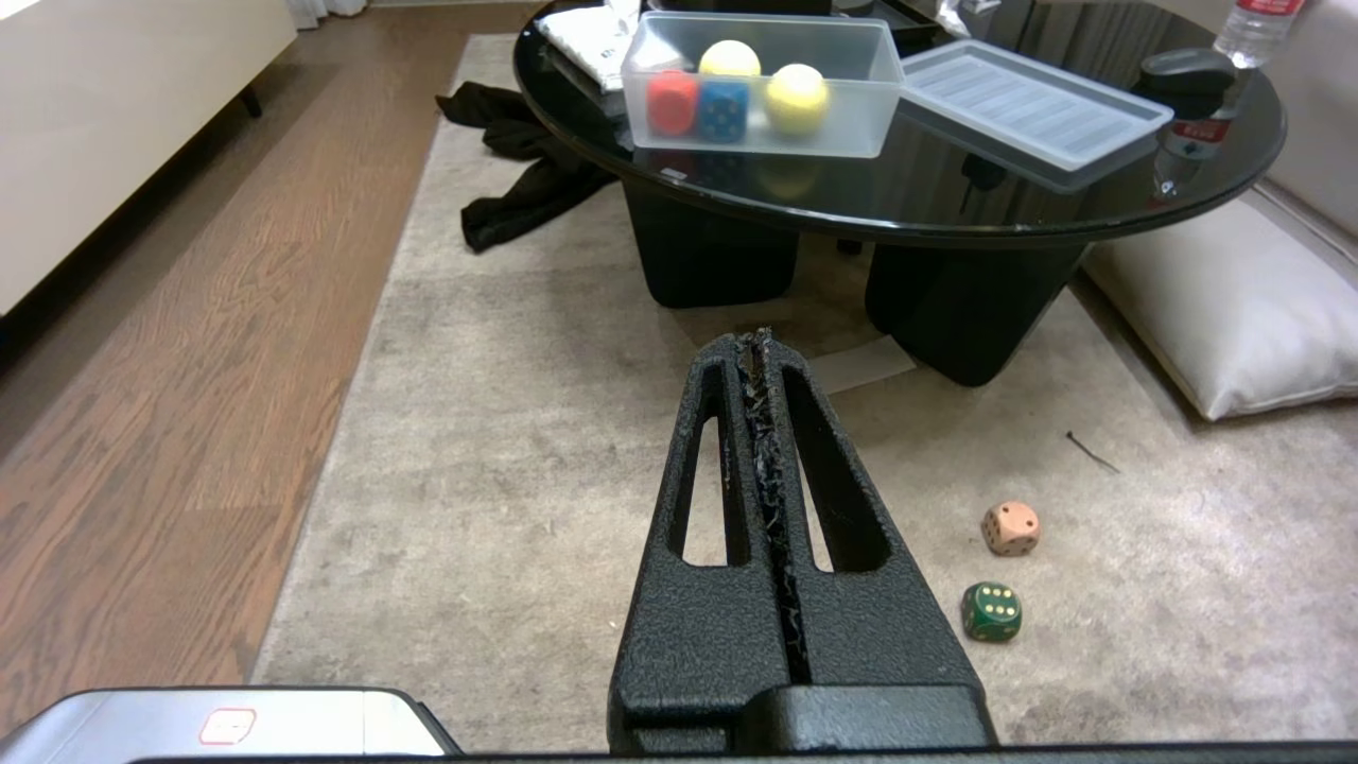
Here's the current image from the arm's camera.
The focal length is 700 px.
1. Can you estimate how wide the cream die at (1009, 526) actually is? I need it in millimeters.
65 millimeters
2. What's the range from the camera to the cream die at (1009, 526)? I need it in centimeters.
79.7 centimeters
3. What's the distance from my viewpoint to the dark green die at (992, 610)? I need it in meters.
0.716 meters
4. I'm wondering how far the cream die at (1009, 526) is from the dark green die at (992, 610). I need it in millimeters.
121 millimeters
